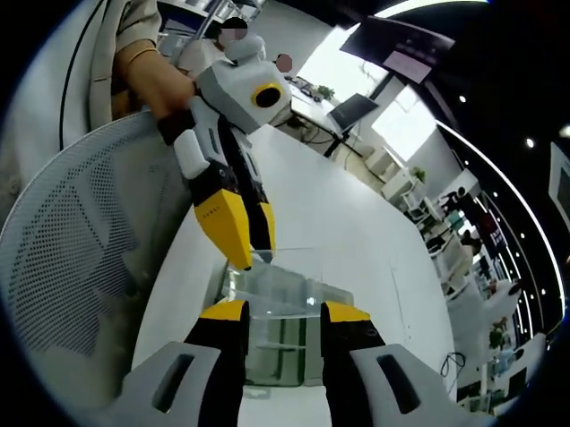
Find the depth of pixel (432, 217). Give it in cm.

It's 303.6 centimeters away.

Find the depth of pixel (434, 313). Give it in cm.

It's 51.5 centimeters away.

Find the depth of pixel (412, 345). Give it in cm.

It's 34.2 centimeters away.

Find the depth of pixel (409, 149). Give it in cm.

It's 423.0 centimeters away.

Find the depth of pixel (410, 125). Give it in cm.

It's 387.9 centimeters away.

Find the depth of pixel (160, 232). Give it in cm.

It's 24.1 centimeters away.

